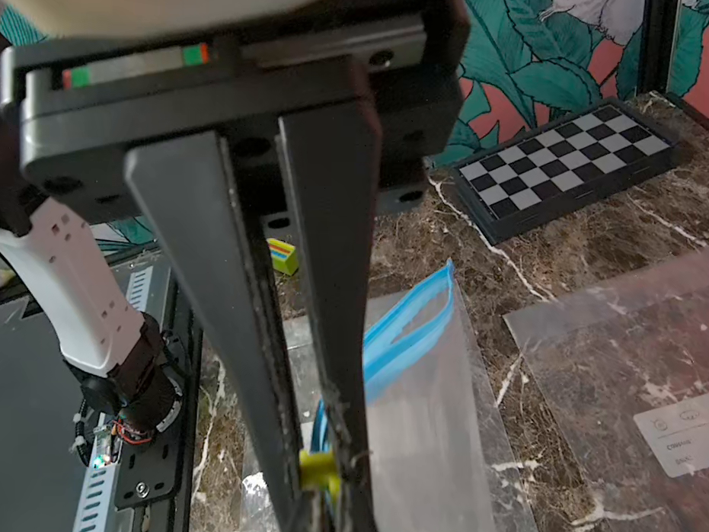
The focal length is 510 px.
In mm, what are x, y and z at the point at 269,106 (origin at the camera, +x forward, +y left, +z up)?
(101, 18, 31)

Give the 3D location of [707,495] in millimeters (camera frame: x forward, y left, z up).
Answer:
(437, -276, -166)

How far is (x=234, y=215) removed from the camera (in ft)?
0.318

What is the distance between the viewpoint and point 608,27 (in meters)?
0.727

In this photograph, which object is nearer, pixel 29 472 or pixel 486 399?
pixel 486 399

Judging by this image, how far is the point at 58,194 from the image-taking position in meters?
0.106

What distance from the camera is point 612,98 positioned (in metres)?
0.704

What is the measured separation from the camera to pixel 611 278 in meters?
0.578

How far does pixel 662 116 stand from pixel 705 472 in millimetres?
460

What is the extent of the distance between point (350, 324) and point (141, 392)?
50.6 centimetres

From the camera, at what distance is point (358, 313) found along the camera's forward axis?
4.29 inches

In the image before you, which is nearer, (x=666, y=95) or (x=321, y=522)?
(x=321, y=522)

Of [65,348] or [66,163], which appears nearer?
[66,163]

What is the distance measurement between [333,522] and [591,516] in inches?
17.14

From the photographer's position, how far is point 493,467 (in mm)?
488

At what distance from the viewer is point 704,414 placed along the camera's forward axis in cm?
47.3

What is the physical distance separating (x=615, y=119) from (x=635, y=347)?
30.3 centimetres
